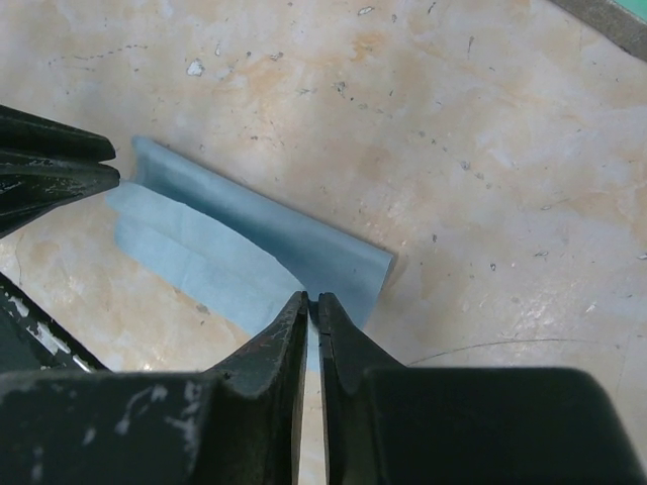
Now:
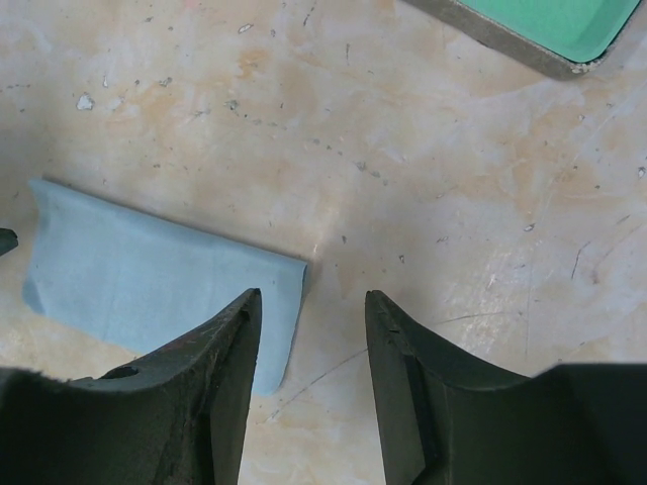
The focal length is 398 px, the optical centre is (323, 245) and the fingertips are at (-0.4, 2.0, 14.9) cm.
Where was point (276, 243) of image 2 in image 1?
[363, 231]
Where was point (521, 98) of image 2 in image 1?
out of view
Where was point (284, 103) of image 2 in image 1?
[394, 91]
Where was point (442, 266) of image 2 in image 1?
[536, 282]
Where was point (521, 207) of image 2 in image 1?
[638, 233]
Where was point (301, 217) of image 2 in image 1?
[393, 209]
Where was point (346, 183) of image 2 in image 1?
[446, 181]
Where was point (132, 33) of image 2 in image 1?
[253, 6]
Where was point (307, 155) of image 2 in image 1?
[410, 146]
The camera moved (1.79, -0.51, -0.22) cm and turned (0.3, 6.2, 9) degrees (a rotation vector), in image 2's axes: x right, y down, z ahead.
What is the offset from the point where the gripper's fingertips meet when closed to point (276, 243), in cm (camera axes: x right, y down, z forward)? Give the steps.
In image 1: (363, 231)
Lens distortion: small
Corrected for the turn = (363, 231) rotated by (-0.3, -6.2, -9) degrees = (317, 230)
Disparity in x = 317 − 276 = 41 px
Pixels from centre = 317 − 323 = -6 px
Depth = (focal length × move right − pixels from centre × move ahead) ÷ disparity = (398 × 1.79 − (-6) × (-0.22)) ÷ 41 = (712.42 − 1.32) ÷ 41 = 711.1 ÷ 41 = 17.3 cm
Right of the camera = (x − centre x) × depth ÷ focal length = (276 − 323) × 17.3 ÷ 398 = -2.0 cm
Down from the camera = (y − centre y) × depth ÷ focal length = (243 − 245) × 17.3 ÷ 398 = -0.1 cm
Offset = (right, down, depth) − fingertips = (-2.0, -0.1, 17.3) − (-0.4, 2.0, 14.9) = (-1.6, -2.1, 2.4) cm
Is that point where the fingertips would close? no
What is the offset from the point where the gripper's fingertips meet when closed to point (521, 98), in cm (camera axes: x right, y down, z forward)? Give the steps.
In image 1: out of view, so can't triangulate
Depth by eye ≈ 14.9 cm
Right of the camera = (x − centre x) × depth ÷ focal length = (521 − 323) × 14.9 ÷ 398 = 7.4 cm
Down from the camera = (y − centre y) × depth ÷ focal length = (98 − 245) × 14.9 ÷ 398 = -5.5 cm
Offset = (right, down, depth) − fingertips = (7.4, -5.5, 14.9) − (-0.4, 2.0, 14.9) = (7.8, -7.5, 0.0) cm
Is that point where the fingertips would close? no
